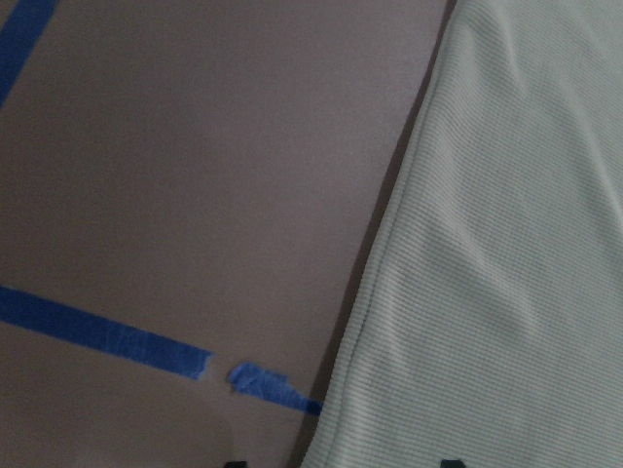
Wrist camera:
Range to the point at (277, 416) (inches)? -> 6 inches.
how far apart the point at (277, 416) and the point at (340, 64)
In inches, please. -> 5 inches.
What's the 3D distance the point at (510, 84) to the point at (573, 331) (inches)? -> 5 inches.
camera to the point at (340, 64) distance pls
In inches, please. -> 7 inches.
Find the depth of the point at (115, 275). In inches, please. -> 6 inches.
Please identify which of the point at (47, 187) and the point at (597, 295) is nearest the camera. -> The point at (47, 187).
